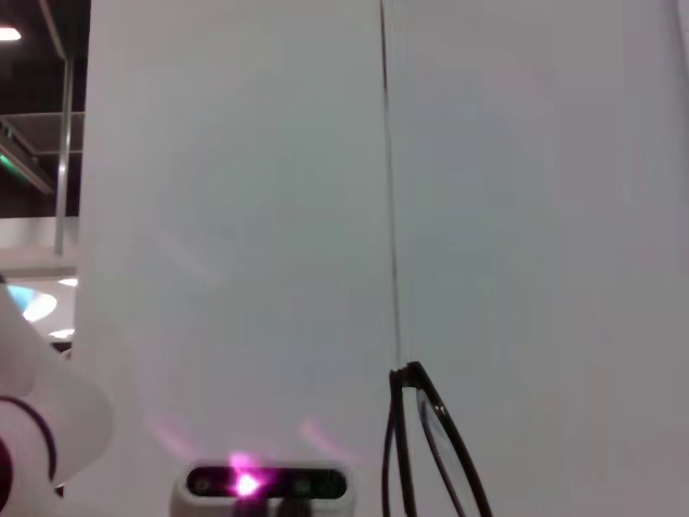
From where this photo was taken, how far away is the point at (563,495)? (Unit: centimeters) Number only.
70.6

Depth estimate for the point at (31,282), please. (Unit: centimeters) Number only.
269.6

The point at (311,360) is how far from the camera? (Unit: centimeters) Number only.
74.0

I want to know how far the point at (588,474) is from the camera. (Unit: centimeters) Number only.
71.0

